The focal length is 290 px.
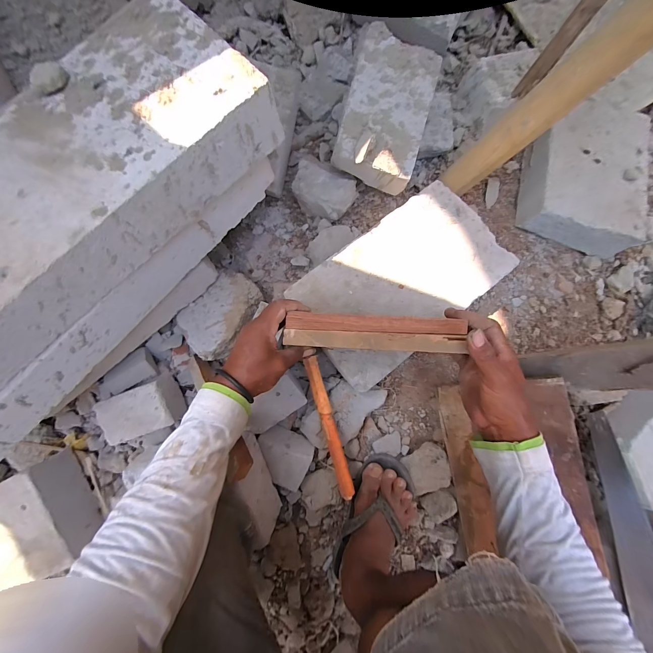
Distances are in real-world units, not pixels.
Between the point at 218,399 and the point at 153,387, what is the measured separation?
213 mm

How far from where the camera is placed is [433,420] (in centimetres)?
55.1

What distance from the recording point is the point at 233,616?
32.6 centimetres

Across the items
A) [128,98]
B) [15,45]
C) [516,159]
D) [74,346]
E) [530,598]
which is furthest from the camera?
[516,159]

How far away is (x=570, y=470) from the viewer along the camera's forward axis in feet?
1.394

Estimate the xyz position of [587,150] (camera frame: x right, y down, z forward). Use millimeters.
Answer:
(480, -324, 536)

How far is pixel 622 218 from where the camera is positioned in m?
0.540

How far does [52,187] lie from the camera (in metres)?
0.287

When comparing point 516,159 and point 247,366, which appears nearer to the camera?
point 247,366

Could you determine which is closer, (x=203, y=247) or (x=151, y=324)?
(x=203, y=247)

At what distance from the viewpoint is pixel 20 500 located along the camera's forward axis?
449mm

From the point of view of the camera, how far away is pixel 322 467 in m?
0.534

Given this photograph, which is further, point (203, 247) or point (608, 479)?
point (608, 479)

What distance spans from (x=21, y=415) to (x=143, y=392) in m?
0.135

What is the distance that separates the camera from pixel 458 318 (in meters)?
0.375

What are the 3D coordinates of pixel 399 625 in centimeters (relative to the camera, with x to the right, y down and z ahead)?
(5.8, 23.4, 22.8)

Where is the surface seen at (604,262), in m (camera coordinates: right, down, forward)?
(0.575, -0.133, 0.601)

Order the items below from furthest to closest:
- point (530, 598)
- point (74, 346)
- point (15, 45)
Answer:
point (15, 45) > point (74, 346) > point (530, 598)

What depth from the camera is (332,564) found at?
1.801 feet

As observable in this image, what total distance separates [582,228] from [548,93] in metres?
0.276

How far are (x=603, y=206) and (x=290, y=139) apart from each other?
59.0 cm

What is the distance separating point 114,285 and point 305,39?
0.624 metres

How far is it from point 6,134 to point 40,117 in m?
0.042
